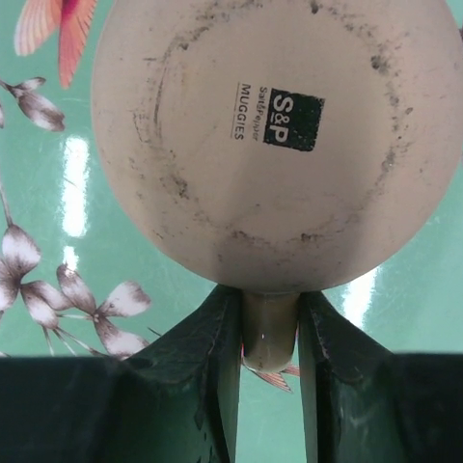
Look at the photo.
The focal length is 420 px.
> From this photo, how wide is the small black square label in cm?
1.1cm
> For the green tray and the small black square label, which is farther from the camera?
the green tray
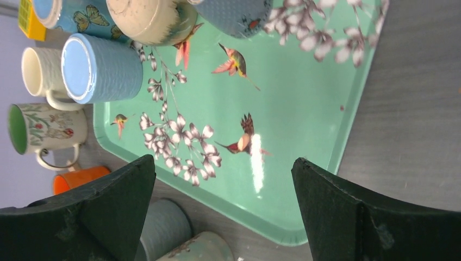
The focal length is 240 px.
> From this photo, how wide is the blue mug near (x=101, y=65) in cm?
12.3cm
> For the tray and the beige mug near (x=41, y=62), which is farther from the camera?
the beige mug
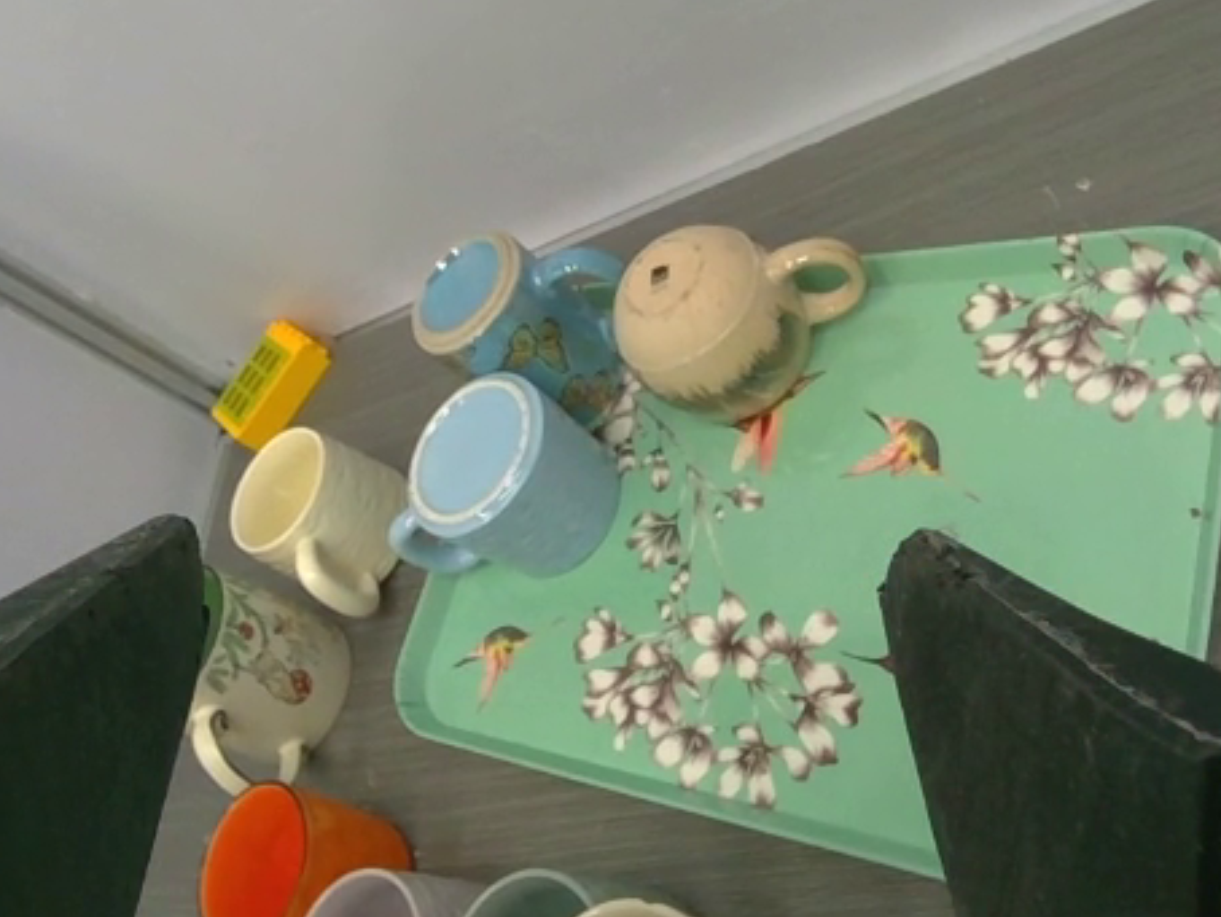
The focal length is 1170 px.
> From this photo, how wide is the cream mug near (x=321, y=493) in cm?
12.3cm
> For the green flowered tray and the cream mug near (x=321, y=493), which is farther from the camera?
the cream mug
